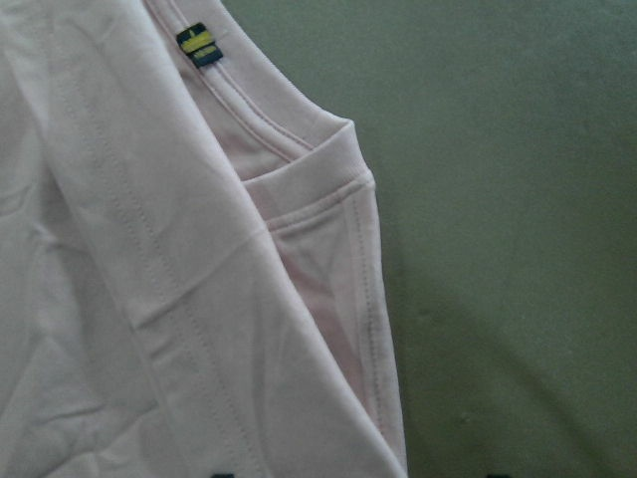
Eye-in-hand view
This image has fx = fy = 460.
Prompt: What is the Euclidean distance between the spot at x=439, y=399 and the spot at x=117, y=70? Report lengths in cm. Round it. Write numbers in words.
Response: Sixteen centimetres.

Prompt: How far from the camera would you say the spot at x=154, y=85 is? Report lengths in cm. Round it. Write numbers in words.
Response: Sixteen centimetres.

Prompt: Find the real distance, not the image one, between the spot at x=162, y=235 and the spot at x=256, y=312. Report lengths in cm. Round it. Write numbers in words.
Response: Four centimetres.

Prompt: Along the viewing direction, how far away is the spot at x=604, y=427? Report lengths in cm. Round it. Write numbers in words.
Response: Fifteen centimetres.

